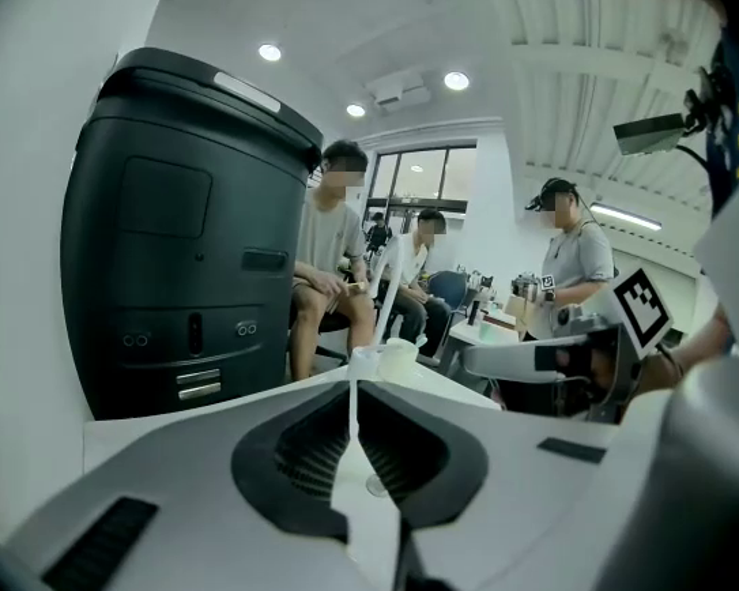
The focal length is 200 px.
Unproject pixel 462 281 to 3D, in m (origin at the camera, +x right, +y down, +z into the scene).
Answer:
(1.022, -0.150, 2.173)

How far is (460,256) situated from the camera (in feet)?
14.60

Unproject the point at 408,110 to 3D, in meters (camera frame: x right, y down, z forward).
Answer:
(1.138, -4.933, 4.297)

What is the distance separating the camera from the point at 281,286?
0.49 metres

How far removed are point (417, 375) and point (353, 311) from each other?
1.492 ft

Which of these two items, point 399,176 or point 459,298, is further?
point 399,176

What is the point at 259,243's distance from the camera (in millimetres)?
396

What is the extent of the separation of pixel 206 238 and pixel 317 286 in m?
0.50

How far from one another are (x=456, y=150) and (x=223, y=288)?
20.944 ft

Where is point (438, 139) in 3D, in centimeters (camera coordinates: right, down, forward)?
(187.9, -404.9, 443.0)

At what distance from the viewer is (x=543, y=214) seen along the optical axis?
10.641 ft

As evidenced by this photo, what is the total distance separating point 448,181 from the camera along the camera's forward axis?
486.6 cm

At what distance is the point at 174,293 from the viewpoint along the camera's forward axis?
277mm

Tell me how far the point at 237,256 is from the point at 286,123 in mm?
278

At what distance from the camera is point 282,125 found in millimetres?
296

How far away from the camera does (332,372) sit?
0.43 meters

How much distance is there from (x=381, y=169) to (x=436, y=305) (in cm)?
618.7

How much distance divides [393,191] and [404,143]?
4.780 feet

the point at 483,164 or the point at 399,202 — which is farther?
the point at 399,202

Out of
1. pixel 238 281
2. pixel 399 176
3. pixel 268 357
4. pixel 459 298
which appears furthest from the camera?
pixel 399 176

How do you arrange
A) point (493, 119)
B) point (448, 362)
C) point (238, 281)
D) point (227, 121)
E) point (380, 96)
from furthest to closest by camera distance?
point (380, 96)
point (493, 119)
point (448, 362)
point (238, 281)
point (227, 121)

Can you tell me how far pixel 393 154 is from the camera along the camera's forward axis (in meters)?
5.76

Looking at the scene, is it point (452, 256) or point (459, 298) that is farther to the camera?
point (452, 256)
